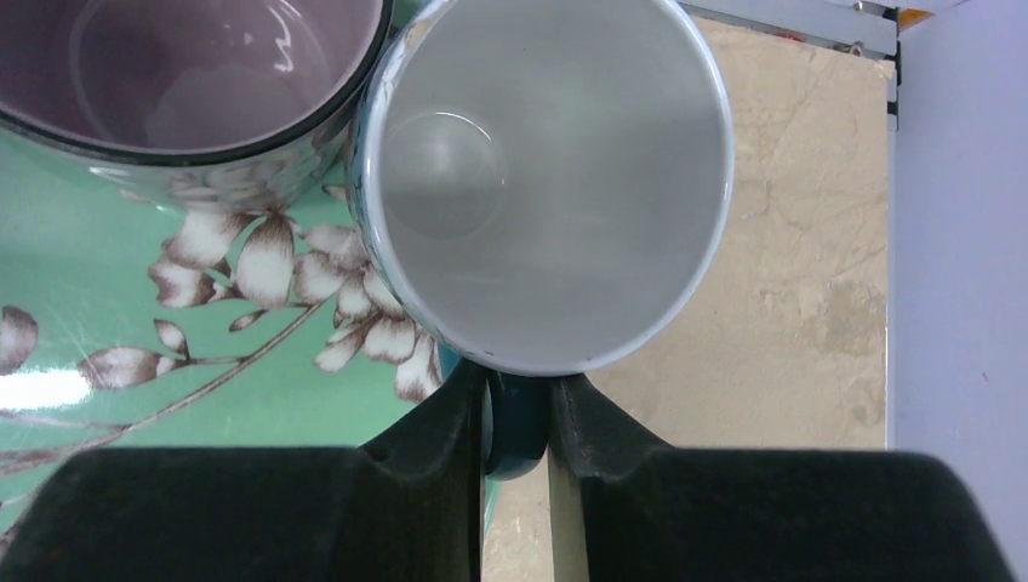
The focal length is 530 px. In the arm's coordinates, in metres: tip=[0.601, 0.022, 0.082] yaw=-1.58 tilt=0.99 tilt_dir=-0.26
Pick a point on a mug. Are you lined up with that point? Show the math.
Mug: pixel (541, 146)
Going straight down, the gripper lands at: (518, 353)
Gap right in the picture ≈ 0.002 m
Gap up in the picture ≈ 0.056 m
Picture right, in the arm's axes = (cos(yaw), sin(yaw)) = (cos(-1.58), sin(-1.58)) = (-0.009, -1.000)
Picture up, in the arm's axes = (-sin(yaw), cos(yaw)) = (1.000, -0.009)
Move = gap right × picture right + gap up × picture up = 0.002 × (-0.009, -1.000) + 0.056 × (1.000, -0.009) = (0.056, -0.003) m
Goal = tip + move = (0.601, 0.022) + (0.056, -0.003) = (0.657, 0.019) m
Distance to move = √(0.056² + (-0.003)²) = 0.056 m
Lined up (within 0.02 m)? 0.056 ≥ 0.02, so no
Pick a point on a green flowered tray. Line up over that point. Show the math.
Green flowered tray: pixel (209, 330)
Going straight down, the gripper lands at: (518, 353)
Gap right in the picture ≈ -0.087 m
Gap up in the picture ≈ 0.005 m
Picture right, in the arm's axes = (cos(yaw), sin(yaw)) = (cos(-1.58), sin(-1.58)) = (-0.009, -1.000)
Picture up, in the arm's axes = (-sin(yaw), cos(yaw)) = (1.000, -0.009)
Move = gap right × picture right + gap up × picture up = -0.087 × (-0.009, -1.000) + 0.005 × (1.000, -0.009) = (0.006, 0.087) m
Goal = tip + move = (0.601, 0.022) + (0.006, 0.087) = (0.607, 0.109) m
Distance to move = √(0.006² + 0.087²) = 0.087 m
Already lined up (within 0.02 m)? 0.087 ≥ 0.02, so no
